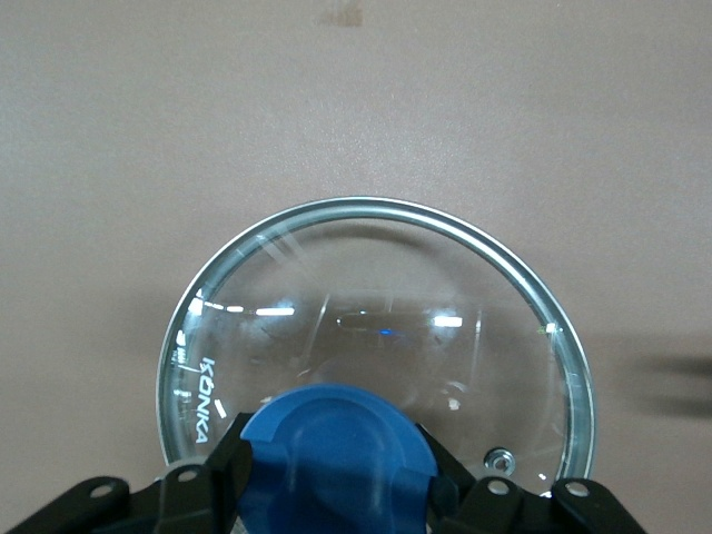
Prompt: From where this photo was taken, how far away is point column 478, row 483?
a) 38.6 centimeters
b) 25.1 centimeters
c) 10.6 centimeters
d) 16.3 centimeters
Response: c

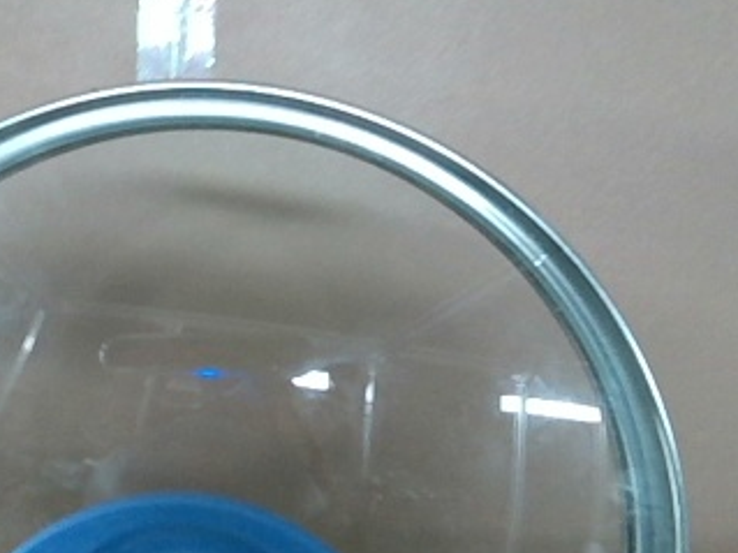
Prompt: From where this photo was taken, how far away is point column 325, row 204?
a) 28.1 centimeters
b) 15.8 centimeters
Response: a

